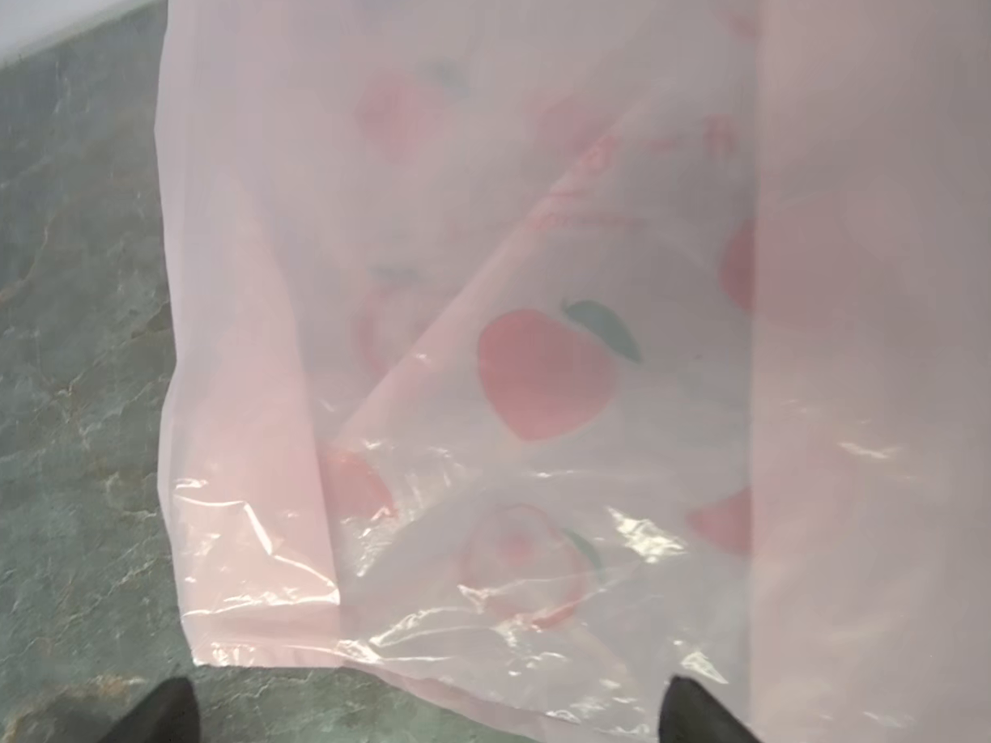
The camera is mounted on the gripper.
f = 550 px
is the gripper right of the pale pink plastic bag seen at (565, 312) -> no
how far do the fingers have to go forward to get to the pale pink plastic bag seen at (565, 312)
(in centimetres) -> Roughly 16.8 cm.
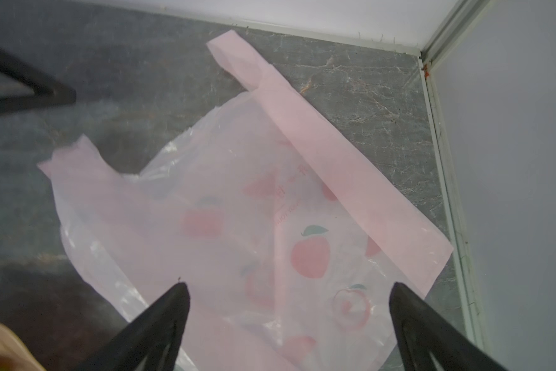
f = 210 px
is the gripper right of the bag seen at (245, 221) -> yes
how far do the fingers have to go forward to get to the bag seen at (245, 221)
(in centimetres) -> Roughly 17.0 cm.
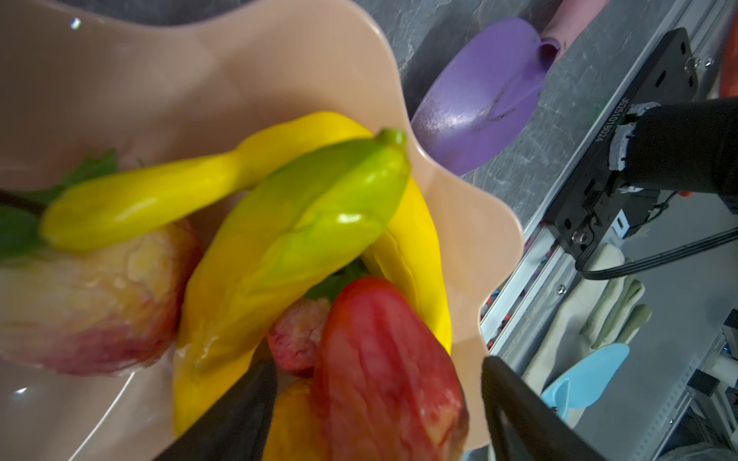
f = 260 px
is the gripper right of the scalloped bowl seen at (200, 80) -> yes
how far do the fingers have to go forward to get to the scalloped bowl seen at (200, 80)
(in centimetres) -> Roughly 2.3 cm.
